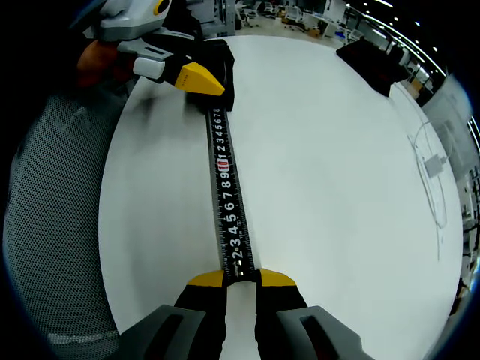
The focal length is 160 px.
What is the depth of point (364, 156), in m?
0.155
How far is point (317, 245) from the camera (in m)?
0.127
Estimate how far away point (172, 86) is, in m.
0.194
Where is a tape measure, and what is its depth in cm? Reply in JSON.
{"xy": [232, 230], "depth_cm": 11.6}
